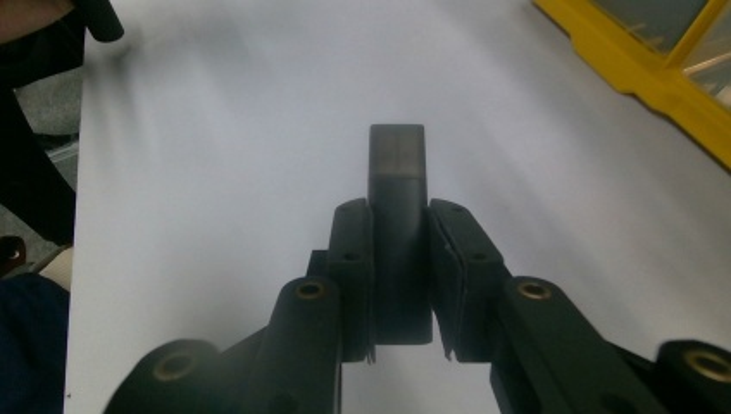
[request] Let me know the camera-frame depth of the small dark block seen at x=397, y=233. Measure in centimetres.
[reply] 9.9
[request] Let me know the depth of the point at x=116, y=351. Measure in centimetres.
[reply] 19.6
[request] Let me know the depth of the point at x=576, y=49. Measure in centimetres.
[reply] 26.5
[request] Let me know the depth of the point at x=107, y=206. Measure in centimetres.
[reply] 24.5
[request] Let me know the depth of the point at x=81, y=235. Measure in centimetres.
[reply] 23.5
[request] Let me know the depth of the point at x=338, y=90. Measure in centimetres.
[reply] 27.6
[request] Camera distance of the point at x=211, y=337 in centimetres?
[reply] 19.4
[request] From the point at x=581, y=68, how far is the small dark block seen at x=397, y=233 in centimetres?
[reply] 23.9
